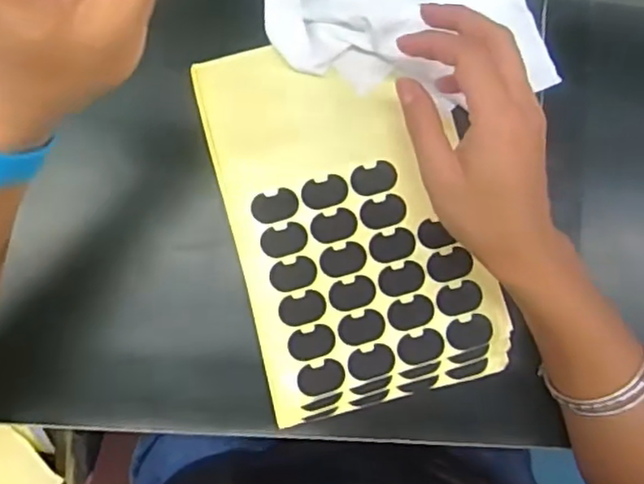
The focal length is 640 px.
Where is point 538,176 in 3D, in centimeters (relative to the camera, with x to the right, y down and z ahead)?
(11.1, -3.3, 32.0)

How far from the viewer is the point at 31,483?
70.9 cm

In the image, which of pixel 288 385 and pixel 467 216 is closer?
pixel 467 216

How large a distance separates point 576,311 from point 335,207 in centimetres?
15.5

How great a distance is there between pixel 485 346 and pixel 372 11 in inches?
8.66

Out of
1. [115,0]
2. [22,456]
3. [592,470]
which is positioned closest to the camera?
[115,0]

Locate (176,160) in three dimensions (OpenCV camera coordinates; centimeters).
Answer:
(-9.7, -5.6, 43.8)

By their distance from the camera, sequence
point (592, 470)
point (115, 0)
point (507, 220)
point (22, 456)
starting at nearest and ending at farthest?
point (115, 0), point (507, 220), point (592, 470), point (22, 456)

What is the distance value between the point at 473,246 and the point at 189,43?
9.10 inches

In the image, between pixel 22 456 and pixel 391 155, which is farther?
pixel 22 456

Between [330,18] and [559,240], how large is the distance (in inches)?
7.50

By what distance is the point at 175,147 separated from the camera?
438 millimetres

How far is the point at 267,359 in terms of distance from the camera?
1.320 feet

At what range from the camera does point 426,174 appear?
1.091 feet

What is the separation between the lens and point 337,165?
40.3 cm

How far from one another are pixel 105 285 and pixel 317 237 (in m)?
0.153

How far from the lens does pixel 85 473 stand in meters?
0.641

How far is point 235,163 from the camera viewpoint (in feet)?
1.325

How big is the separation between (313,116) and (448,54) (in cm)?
11.3

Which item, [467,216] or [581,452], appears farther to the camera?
[581,452]

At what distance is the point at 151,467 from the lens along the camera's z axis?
1.831 ft

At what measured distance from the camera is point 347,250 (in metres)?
0.403

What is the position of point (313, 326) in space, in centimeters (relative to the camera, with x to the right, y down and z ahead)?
(-0.4, 5.2, 40.1)
